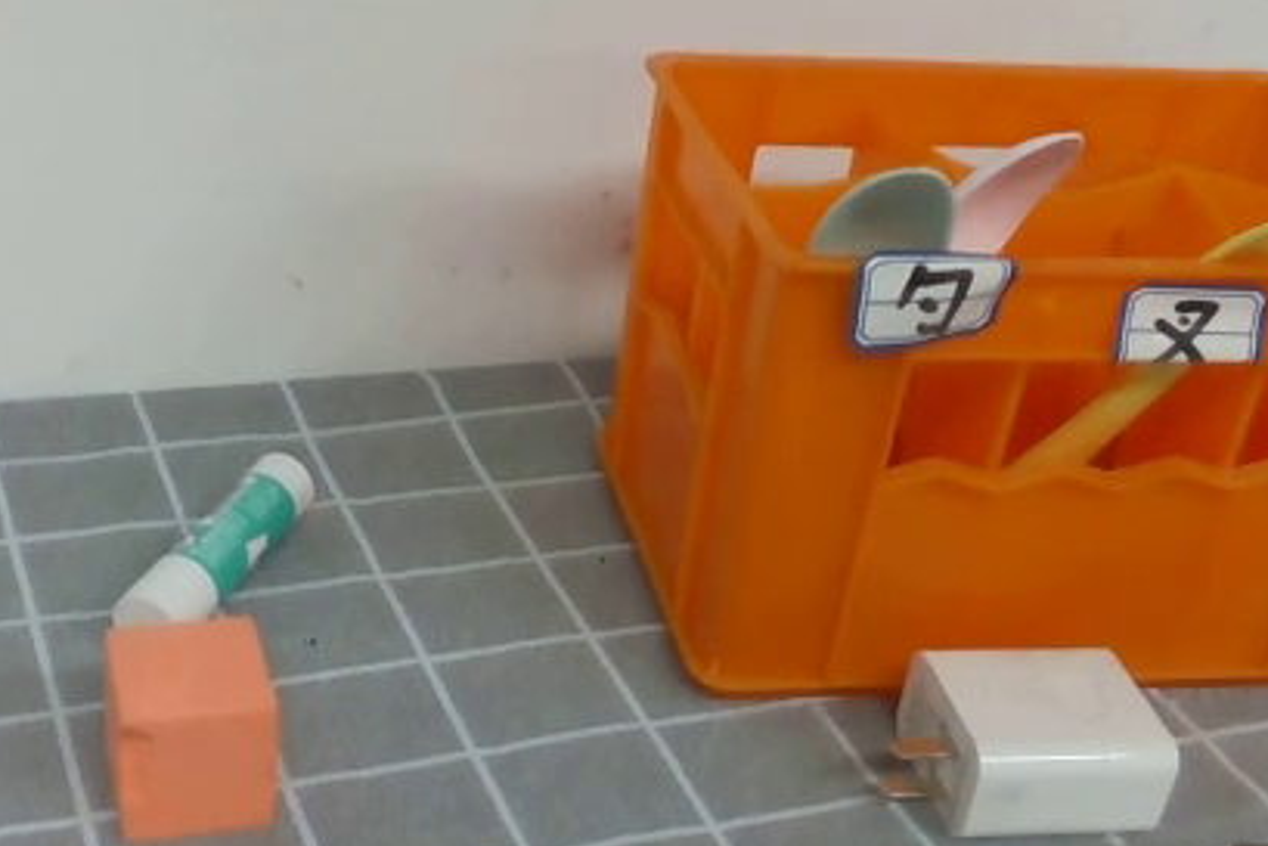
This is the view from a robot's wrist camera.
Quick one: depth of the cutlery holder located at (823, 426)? 46.6cm.
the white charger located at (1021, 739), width 6.6cm.
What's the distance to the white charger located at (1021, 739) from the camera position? 46.1cm.
